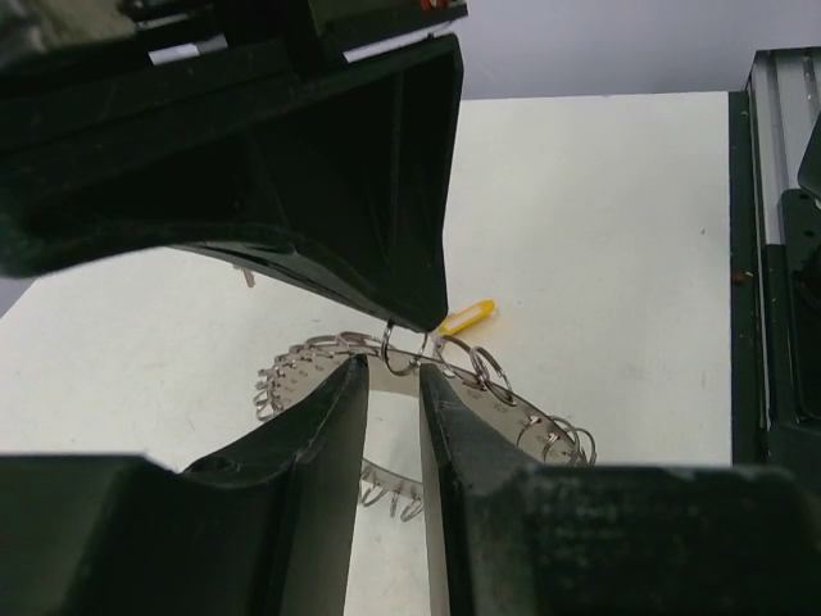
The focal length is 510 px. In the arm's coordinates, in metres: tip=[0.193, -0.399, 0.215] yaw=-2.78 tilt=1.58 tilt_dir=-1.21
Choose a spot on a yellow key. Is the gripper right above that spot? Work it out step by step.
Yellow key: at (463, 320)
Spot straight below the gripper: (390, 371)
Error right in the image ≈ 0.002 m
Error up in the image ≈ 0.161 m
Image right, in the arm's axes = (cos(yaw), sin(yaw)) = (cos(-2.78), sin(-2.78)) = (-0.935, -0.354)
Image up, in the arm's axes = (-sin(yaw), cos(yaw)) = (0.354, -0.935)
Move = error right × image right + error up × image up = 0.002 × (-0.935, -0.354) + 0.161 × (0.354, -0.935) = (0.055, -0.151) m
Goal = tip + move = (0.193, -0.399) + (0.055, -0.151) = (0.248, -0.550) m
Distance to move = √(0.055² + (-0.151)²) = 0.161 m
Lined up (within 0.02 m)? 0.161 ≥ 0.02, so no
